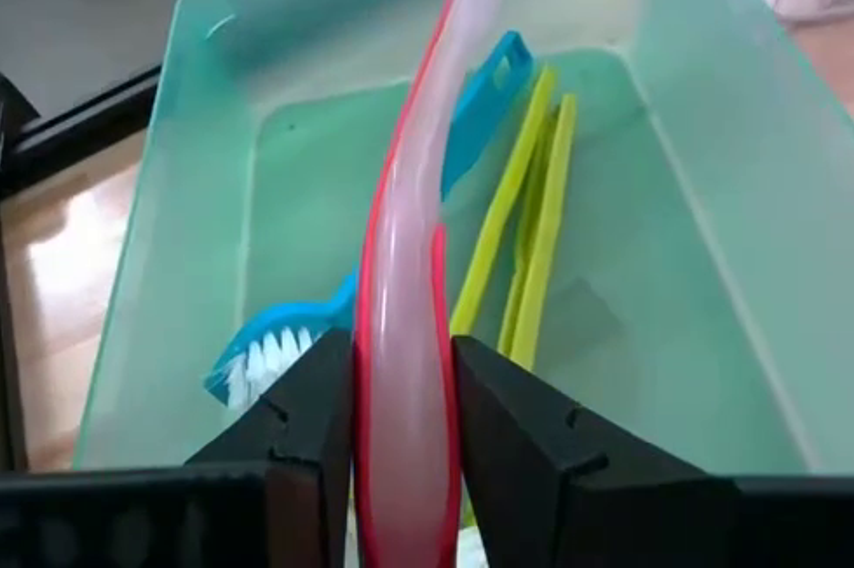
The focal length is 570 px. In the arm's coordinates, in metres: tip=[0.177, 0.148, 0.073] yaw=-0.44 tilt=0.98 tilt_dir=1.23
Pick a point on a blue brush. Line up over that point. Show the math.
Blue brush: at (279, 333)
Where the gripper would land: (409, 359)
Error right in the image ~ -0.039 m
Error up in the image ~ 0.032 m
Image right, in the arm's axes = (cos(yaw), sin(yaw)) = (cos(-0.44), sin(-0.44)) = (0.905, -0.426)
Image up, in the arm's axes = (-sin(yaw), cos(yaw)) = (0.426, 0.905)
Move = error right * image right + error up * image up = -0.039 * (0.905, -0.426) + 0.032 * (0.426, 0.905) = (-0.022, 0.046) m
New position = tip + move = (0.177, 0.148) + (-0.022, 0.046) = (0.155, 0.194) m
Distance to move = sqrt((-0.022)**2 + 0.046**2) = 0.051 m
Lined up before the move (within 0.02 m)? 0.051 >= 0.02, so no
